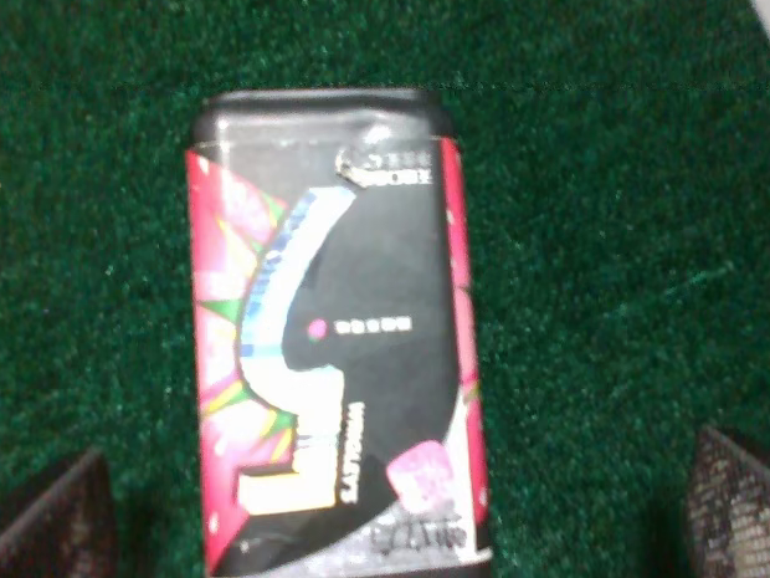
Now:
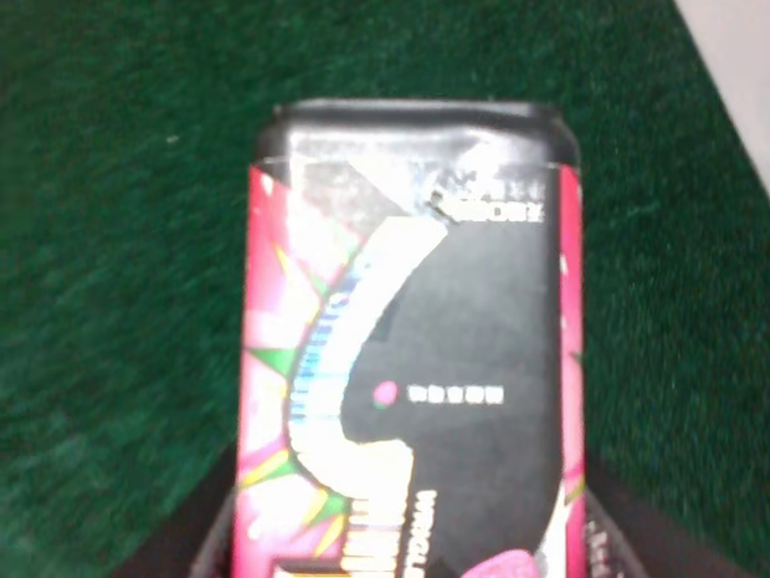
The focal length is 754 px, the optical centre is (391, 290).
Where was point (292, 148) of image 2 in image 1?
moved
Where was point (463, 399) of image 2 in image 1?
moved
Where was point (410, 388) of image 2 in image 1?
moved
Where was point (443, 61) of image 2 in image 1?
[413, 61]
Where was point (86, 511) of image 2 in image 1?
out of view
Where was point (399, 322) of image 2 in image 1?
moved
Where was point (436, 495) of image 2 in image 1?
moved
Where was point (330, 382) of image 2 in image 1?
moved
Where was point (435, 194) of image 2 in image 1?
moved
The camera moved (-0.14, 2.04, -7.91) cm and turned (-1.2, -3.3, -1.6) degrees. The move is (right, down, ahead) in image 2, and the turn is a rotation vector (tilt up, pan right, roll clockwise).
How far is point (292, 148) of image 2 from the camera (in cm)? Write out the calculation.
Match in image 1: it moved, so can't triangulate
Estimated depth ≈ 8.3 cm
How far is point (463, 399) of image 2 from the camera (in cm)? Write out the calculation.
Match in image 1: it moved, so can't triangulate
Estimated depth ≈ 8.2 cm
